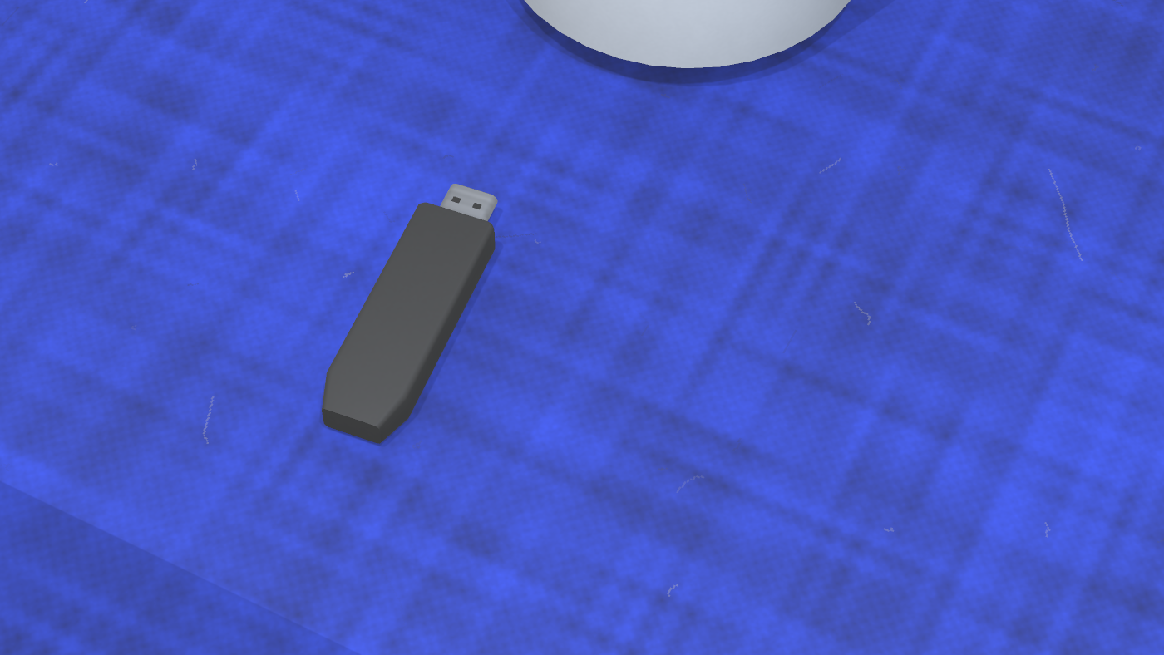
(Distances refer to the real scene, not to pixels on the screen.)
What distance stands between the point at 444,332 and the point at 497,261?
0.064 feet

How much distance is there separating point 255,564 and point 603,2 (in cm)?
11.0

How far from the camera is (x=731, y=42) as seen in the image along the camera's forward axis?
1.114ft

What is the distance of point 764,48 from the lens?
0.343 meters

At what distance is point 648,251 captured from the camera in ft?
1.078

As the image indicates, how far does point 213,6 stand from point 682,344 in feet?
0.358

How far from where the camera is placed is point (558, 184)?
337 millimetres

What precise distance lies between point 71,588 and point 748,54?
0.142 meters

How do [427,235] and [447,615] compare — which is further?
[427,235]

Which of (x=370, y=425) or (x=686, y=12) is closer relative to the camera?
(x=370, y=425)

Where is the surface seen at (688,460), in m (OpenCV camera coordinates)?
(0.016, 0.020, 0.306)

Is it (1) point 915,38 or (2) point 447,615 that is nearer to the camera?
(2) point 447,615

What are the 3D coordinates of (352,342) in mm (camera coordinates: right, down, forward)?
(-35, 2, 309)

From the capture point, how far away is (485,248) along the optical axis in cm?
32.1

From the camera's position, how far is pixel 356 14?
35.8 centimetres

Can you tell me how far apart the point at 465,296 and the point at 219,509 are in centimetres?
5.1

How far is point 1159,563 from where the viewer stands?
29.7 centimetres

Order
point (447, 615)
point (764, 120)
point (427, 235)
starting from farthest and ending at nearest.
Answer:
1. point (764, 120)
2. point (427, 235)
3. point (447, 615)

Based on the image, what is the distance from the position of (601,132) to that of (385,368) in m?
0.063

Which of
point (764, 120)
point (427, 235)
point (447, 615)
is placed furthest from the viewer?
point (764, 120)

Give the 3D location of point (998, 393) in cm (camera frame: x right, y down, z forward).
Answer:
(6.5, 1.0, 31.3)

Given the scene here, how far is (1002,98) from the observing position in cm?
34.8

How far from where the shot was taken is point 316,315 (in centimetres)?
32.1
